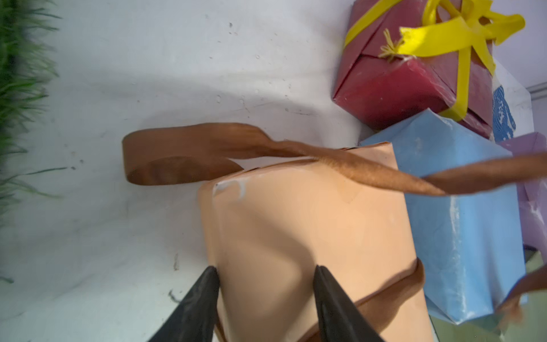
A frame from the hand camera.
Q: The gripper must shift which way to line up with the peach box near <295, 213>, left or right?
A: right
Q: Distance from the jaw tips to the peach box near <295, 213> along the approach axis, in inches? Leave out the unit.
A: 0.5
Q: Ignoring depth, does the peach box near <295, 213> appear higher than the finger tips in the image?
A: yes
